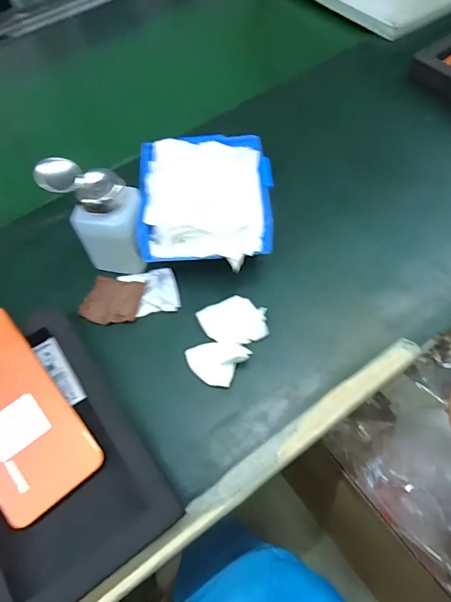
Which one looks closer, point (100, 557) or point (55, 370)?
point (100, 557)

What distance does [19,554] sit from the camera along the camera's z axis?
28.6 centimetres

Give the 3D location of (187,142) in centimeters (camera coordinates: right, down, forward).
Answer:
(-3.9, -16.3, 41.3)

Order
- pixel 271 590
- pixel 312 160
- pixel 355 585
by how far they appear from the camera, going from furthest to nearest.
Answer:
1. pixel 355 585
2. pixel 312 160
3. pixel 271 590

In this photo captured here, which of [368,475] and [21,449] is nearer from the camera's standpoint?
[21,449]

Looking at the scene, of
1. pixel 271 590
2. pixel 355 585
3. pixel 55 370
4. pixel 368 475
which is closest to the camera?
pixel 55 370

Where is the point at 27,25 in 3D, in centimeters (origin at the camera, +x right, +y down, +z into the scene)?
(-35.7, -49.5, 72.5)

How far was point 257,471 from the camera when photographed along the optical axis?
1.063 feet

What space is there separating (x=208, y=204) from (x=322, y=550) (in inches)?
33.27

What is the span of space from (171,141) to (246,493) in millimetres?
337

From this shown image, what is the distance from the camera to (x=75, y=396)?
13.69 inches

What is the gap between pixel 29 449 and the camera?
0.315 m

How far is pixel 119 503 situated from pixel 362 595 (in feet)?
2.761

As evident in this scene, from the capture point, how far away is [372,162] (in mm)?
490

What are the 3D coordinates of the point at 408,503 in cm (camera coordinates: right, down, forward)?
(27.2, 30.1, 59.7)

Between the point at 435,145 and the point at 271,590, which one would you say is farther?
the point at 435,145

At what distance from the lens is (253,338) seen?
0.378 metres

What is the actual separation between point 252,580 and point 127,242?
0.377 meters

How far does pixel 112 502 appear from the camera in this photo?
0.299 meters

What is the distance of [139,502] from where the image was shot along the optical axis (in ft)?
0.960

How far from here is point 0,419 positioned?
1.063 feet

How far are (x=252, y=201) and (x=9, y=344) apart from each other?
0.253m

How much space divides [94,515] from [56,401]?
0.308 feet
